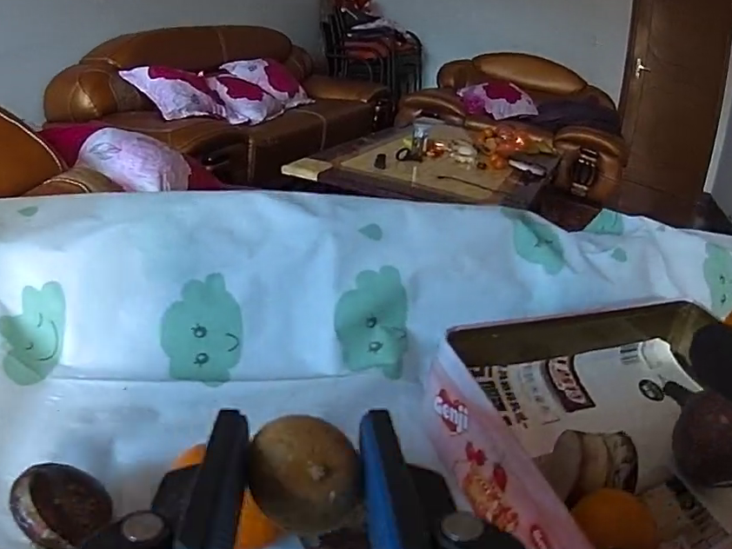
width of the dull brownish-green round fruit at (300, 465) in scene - 0.9 inches
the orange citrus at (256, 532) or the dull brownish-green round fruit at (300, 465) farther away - The orange citrus
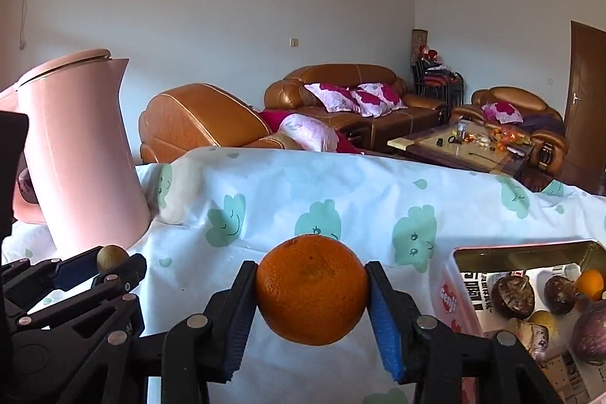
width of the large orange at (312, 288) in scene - 1.7 inches
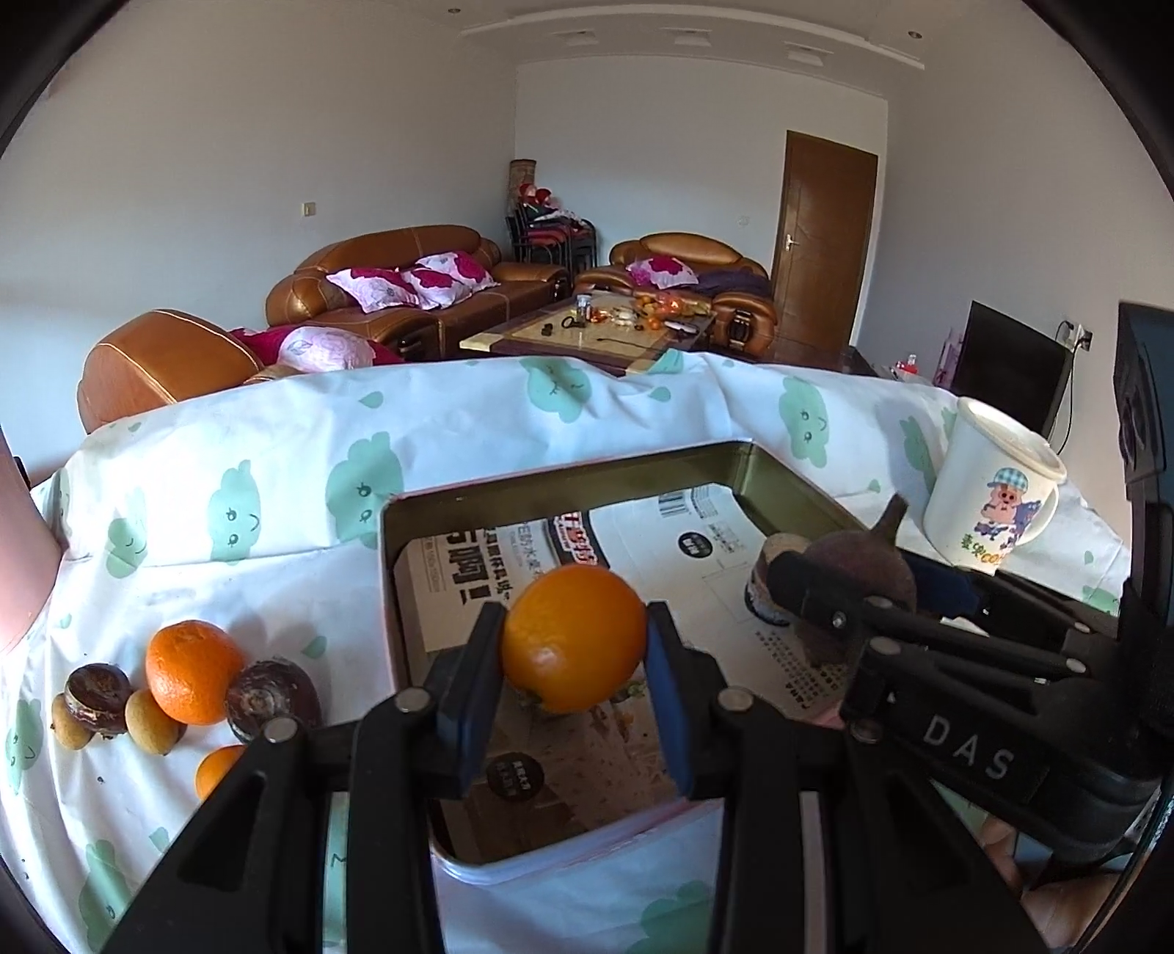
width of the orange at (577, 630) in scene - 1.3 inches
